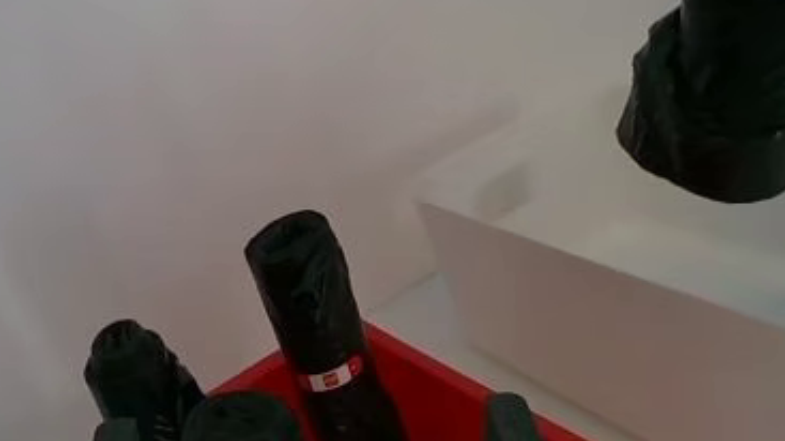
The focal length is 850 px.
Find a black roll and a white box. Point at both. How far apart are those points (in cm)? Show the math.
Black roll: pixel (296, 255), depth ≈ 39.3 cm
White box: pixel (662, 307), depth ≈ 37.2 cm
Difference across the image ≈ 16.3 cm
Depth difference = 39.3 - 37.2 = 2.1 cm
Total distance = √(difference across the image² + depth difference²) = √(16.3² + 2.1²) = 16.4 cm
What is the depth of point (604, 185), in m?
0.609
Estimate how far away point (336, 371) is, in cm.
41.3
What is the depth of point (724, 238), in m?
0.557
